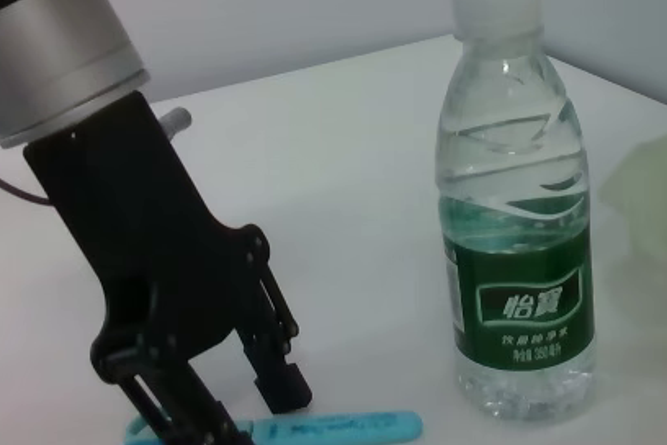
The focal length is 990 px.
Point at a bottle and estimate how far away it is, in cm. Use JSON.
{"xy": [510, 152], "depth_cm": 35.8}
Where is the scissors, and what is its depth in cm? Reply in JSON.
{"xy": [282, 437], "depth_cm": 40.0}
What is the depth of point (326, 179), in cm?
65.9
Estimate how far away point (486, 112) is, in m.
0.36
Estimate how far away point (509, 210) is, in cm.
36.3
